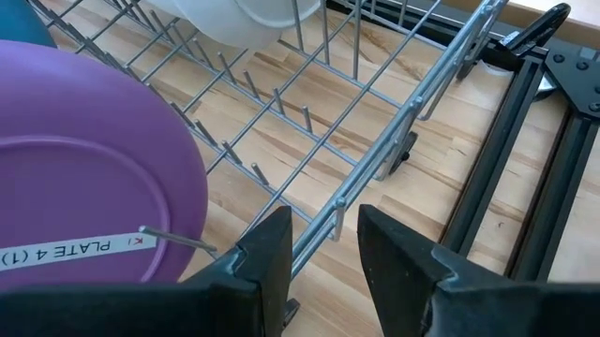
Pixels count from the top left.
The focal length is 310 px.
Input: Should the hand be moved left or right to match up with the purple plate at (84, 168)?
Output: Left.
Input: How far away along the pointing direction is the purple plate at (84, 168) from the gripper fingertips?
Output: 42 mm.
